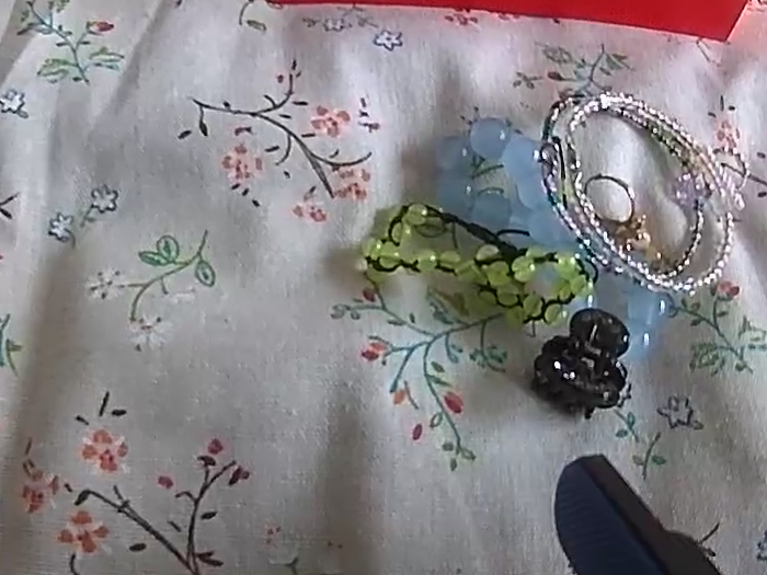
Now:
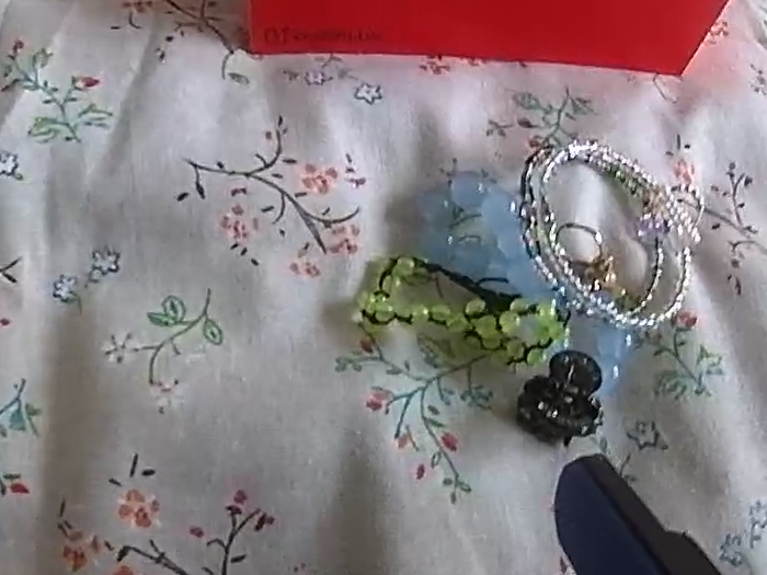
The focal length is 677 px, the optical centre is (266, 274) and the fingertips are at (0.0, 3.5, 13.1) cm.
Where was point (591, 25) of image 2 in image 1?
out of view
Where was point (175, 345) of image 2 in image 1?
[164, 284]
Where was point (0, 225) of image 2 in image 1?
[1, 161]
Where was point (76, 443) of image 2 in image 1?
[49, 380]
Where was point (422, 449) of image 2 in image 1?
[421, 407]
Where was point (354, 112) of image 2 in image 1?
[372, 57]
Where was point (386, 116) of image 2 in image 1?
[406, 63]
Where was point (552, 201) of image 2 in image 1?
[579, 151]
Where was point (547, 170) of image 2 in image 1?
[575, 117]
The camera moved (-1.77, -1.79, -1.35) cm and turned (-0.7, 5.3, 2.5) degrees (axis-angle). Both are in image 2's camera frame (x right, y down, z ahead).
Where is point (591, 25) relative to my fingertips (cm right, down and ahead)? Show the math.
Match in image 1: out of view, so can't triangulate
Depth ≈ 21.2 cm
Right of the camera ≈ 11.7 cm
Down from the camera ≈ -9.0 cm
From the fingertips = (right, down, depth) - fingertips = (11.7, -9.0, 21.2) - (0.0, 3.5, 13.1) = (11.7, -12.5, 8.1) cm
Is that point where the fingertips would close? no
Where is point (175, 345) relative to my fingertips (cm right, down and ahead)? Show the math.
Match in image 1: (164, 284)
Lens distortion: small
With the camera's turn undone = (164, 284) rotated by (0.7, -5.3, -2.5) degrees = (99, 282)
Parallax in x = 99 - 175 = -76 px
Pixels from centre = 99 - 266 = -167 px
Depth = (focal length * move right - pixels from centre * move ahead) / parallax = (677 * (-1.77) - (-167) * (-1.35)) / (-76) = (-1198.29 - 225.45) / (-76) = -1423.74 / (-76) = 18.7 cm
Right of the camera = (x - centre x) * depth / focal length = (175 - 266) * 18.7 / 677 = -2.5 cm
Down from the camera = (y - centre y) * depth / focal length = (345 - 274) * 18.7 / 677 = 2.0 cm
From the fingertips = (right, down, depth) - fingertips = (-2.5, 2.0, 18.7) - (0.0, 3.5, 13.1) = (-2.5, -1.5, 5.6) cm
Is that point where the fingertips would close? no
